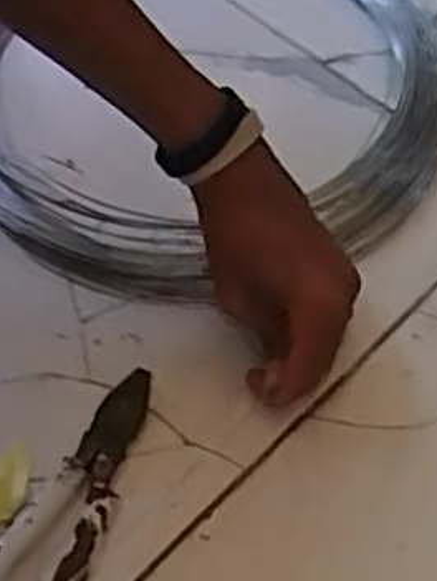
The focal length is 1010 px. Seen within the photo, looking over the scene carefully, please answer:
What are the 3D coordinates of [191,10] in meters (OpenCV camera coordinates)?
(-0.019, -0.199, 0.721)

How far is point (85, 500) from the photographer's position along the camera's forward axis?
0.515 meters

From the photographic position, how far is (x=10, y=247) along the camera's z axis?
0.610 meters

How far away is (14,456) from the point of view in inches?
21.20

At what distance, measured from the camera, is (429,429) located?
0.549 meters

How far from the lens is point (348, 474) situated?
0.538 m

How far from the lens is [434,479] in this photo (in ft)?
1.755

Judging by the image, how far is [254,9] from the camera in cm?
72.6

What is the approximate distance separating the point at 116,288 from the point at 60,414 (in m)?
0.083

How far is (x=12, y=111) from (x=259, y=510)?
0.974ft

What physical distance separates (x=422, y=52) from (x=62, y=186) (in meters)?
0.267

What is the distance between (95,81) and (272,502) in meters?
0.236

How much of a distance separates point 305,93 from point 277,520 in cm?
30.1

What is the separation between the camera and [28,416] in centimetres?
55.4

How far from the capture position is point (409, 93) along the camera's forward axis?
678 millimetres

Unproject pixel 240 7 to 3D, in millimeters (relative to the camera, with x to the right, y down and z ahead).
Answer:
(16, -203, 727)

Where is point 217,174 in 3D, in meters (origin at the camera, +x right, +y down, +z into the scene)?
(0.000, -0.058, 0.506)

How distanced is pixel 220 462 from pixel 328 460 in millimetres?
58
